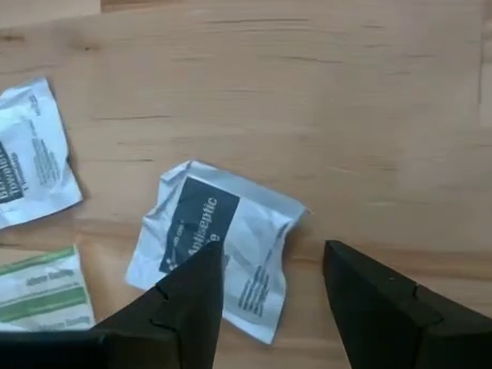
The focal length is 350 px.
Out of the white printed sachet at pixel (6, 143) and the dark label at pixel (207, 204), the one positioned closer to the gripper's fingertips is the dark label.
If the robot picked up the dark label at pixel (207, 204), it would carry it to the green-white strip at pixel (40, 259) by moving it to the left in the frame.
